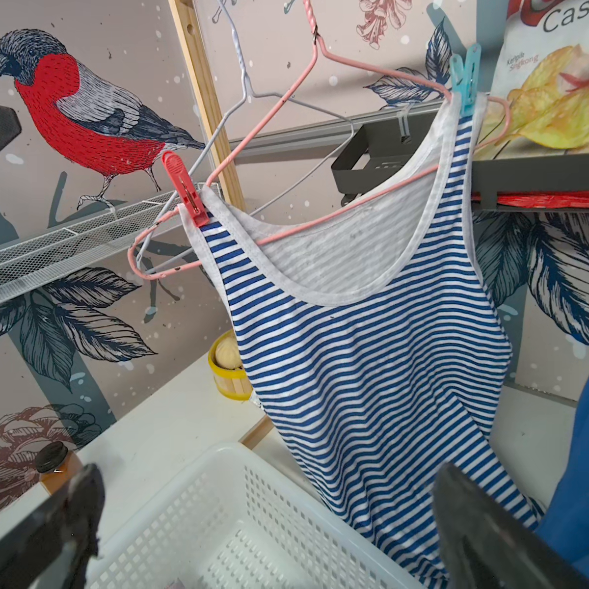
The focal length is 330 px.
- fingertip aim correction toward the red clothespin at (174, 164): 6.7 centimetres to the left; 5.8 centimetres up
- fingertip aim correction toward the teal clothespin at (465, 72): 18.6 centimetres to the right; 12.1 centimetres up
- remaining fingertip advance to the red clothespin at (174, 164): 18.2 centimetres
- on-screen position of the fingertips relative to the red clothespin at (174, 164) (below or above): below
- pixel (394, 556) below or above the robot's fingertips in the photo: below
